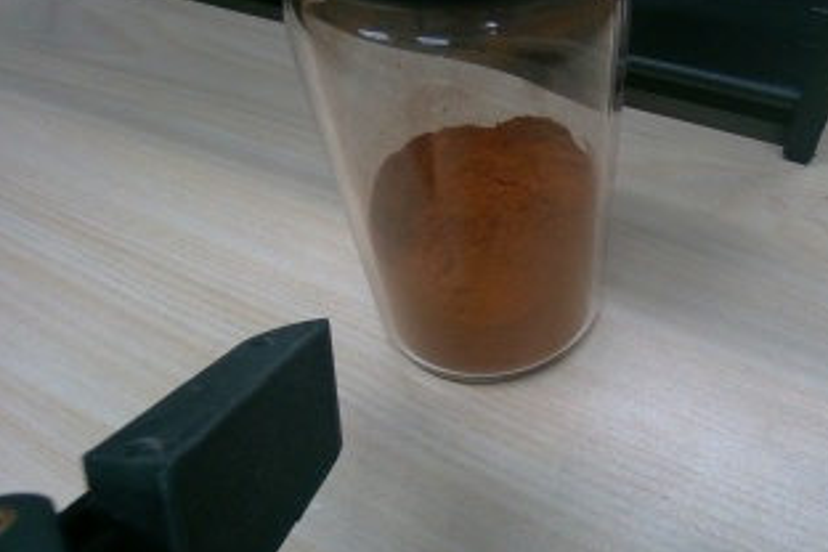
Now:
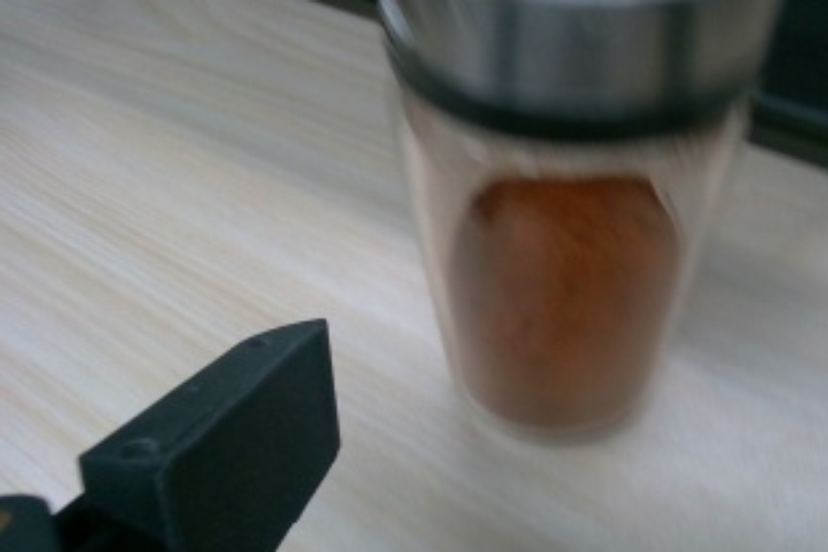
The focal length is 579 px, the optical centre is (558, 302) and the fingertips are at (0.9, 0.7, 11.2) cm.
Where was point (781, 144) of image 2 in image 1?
[715, 120]
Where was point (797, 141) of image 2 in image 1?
[726, 111]
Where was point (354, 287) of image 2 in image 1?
[293, 258]
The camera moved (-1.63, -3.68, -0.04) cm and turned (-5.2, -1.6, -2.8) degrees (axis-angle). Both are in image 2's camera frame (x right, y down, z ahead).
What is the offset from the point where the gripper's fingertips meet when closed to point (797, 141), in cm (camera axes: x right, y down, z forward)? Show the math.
Same point in image 1: (726, 111)
Lens distortion: small
Without the rotation = (726, 111) rotated by (5.2, 1.6, 2.8) degrees = (761, 58)
Shift in y = 58 - 141 = -83 px
Pixels from centre = 58 - 302 = -244 px
Depth = (focal length * move down - pixels from centre * move ahead) / shift = (579 * (-3.68) - (-244) * (-0.04)) / (-83) = (-2130.72 - 9.76) / (-83) = -2140.48 / (-83) = 25.8 cm
Right of the camera = (x - centre x) * depth / focal length = (797 - 558) * 25.8 / 579 = 10.6 cm
Down from the camera = (y - centre y) * depth / focal length = (141 - 302) * 25.8 / 579 = -7.2 cm
Offset = (right, down, depth) - fingertips = (10.6, -7.2, 25.8) - (0.9, 0.7, 11.2) = (9.7, -7.9, 14.6) cm
Between the fingers? no
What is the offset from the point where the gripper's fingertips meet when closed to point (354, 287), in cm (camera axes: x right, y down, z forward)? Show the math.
Same point in image 1: (293, 258)
Lens distortion: small
Without the rotation = (293, 258) rotated by (5.2, 1.6, 2.8) degrees = (313, 193)
Shift in y = 193 - 287 = -94 px
Pixels from centre = 193 - 302 = -109 px
Depth = (focal length * move down - pixels from centre * move ahead) / shift = (579 * (-3.68) - (-109) * (-0.04)) / (-94) = (-2130.72 - 4.36) / (-94) = -2135.08 / (-94) = 22.7 cm
Right of the camera = (x - centre x) * depth / focal length = (354 - 558) * 22.7 / 579 = -8.0 cm
Down from the camera = (y - centre y) * depth / focal length = (287 - 302) * 22.7 / 579 = -0.6 cm
Offset = (right, down, depth) - fingertips = (-8.0, -0.6, 22.7) - (0.9, 0.7, 11.2) = (-8.9, -1.3, 11.5) cm
Between the fingers? no
